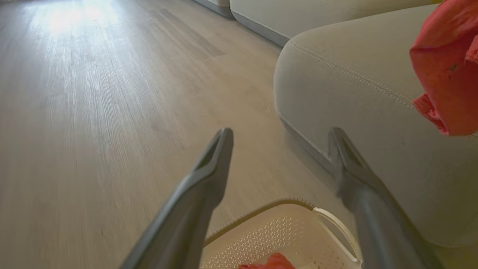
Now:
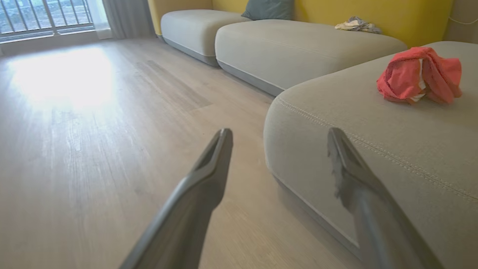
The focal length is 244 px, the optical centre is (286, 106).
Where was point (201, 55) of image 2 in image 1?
[215, 5]
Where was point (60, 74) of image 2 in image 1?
[77, 19]
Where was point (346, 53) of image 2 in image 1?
[364, 4]
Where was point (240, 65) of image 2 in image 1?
[254, 15]
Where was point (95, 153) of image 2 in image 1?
[114, 92]
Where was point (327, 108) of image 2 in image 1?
[338, 51]
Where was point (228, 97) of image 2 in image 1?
[241, 48]
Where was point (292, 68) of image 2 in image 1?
[307, 19]
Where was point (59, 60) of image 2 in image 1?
[75, 5]
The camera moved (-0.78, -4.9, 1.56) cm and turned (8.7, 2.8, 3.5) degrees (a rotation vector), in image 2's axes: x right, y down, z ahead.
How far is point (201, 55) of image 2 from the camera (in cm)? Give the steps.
In image 1: (215, 5)
Lens distortion: small
With the camera's turn undone = (215, 5) rotated by (-8.7, -2.8, -3.5) degrees = (201, 50)
Parallax in y = 50 − 55 = -5 px, too small to triangulate
Depth by eye ≈ 187.3 cm
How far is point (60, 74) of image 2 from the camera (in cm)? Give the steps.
In image 1: (77, 19)
Lens distortion: too large to triangulate
Depth by eye ≈ 182.0 cm
